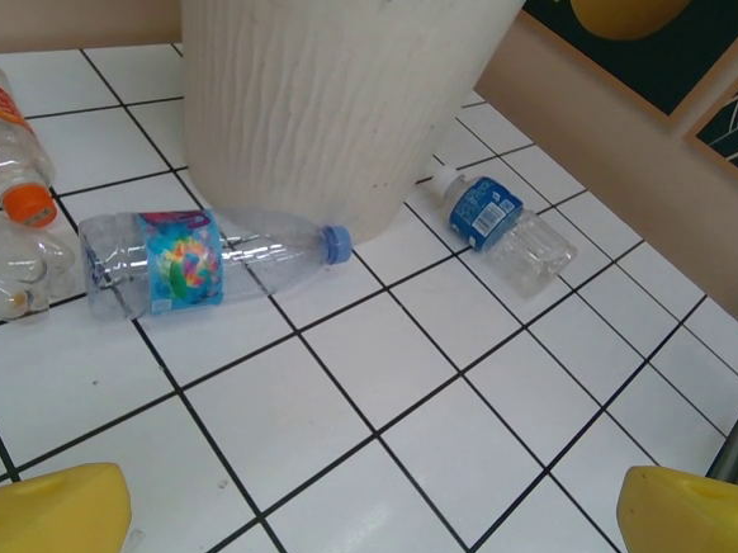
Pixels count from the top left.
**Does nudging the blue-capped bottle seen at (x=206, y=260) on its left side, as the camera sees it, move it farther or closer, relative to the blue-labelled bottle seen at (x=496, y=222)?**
closer

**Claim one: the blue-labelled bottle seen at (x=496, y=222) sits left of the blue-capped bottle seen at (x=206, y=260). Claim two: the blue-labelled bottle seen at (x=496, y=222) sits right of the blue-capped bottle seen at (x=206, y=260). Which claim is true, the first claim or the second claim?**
the second claim

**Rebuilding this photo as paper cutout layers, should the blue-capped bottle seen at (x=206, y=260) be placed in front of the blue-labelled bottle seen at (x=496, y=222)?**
yes

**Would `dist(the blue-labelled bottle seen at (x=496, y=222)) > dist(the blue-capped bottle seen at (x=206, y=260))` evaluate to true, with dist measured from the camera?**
yes

